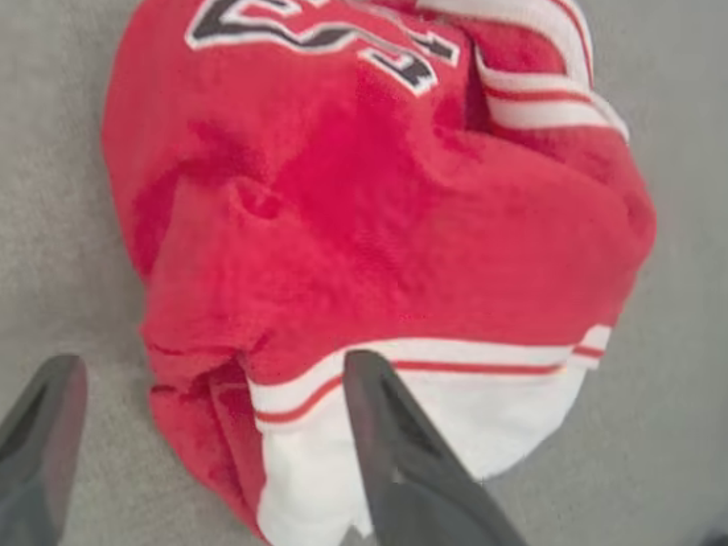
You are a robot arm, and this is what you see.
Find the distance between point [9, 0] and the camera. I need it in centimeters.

Approximately 22.0cm.

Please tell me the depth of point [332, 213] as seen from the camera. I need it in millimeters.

Approximately 181mm.

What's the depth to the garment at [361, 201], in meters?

Approximately 0.182m.

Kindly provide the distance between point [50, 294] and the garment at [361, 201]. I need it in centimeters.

Approximately 10.8cm.

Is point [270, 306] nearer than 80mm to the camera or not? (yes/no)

No.

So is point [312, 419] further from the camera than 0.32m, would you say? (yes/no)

No.

